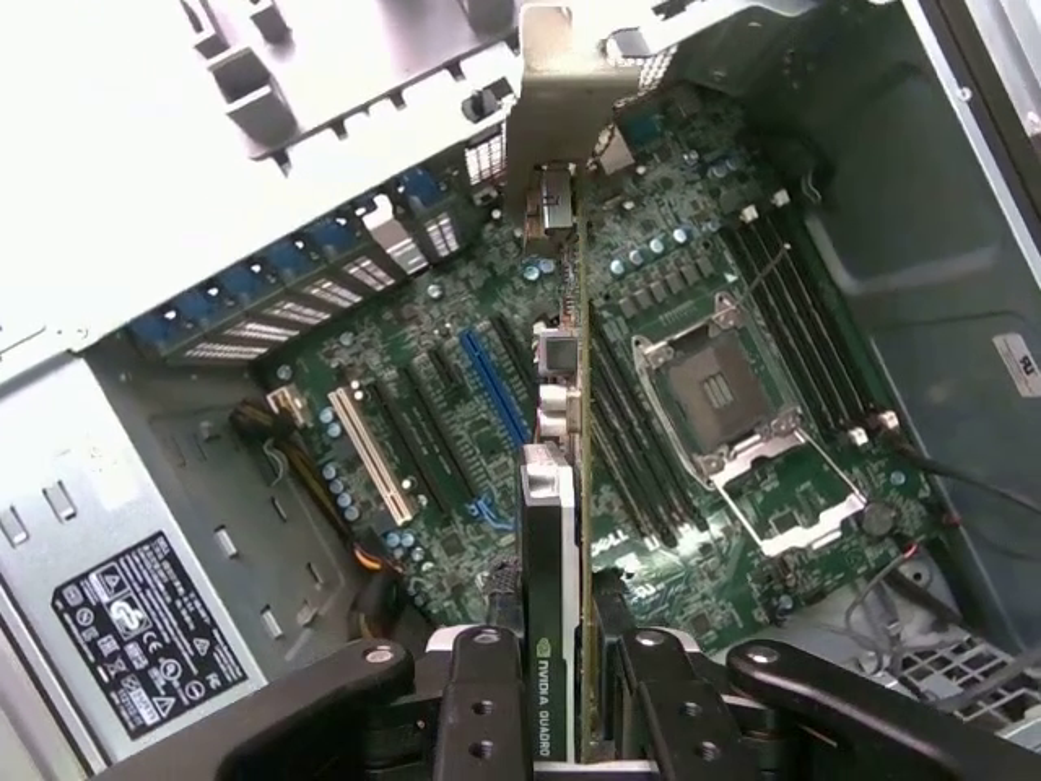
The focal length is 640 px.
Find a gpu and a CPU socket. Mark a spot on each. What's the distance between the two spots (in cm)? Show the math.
Gpu: at (550, 537), depth ≈ 13.4 cm
CPU socket: at (723, 397), depth ≈ 38.2 cm
Gap in the image plane ≈ 11.9 cm
Depth gap = 38.2 - 13.4 = 24.8 cm
Straight-line distance = sqrt(gap in the image plane^2 + depth gap^2) = sqrt(11.9^2 + 24.8^2) = 27.5 cm
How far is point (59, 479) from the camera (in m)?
0.233
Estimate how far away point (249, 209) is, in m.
0.226
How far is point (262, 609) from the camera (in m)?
0.263
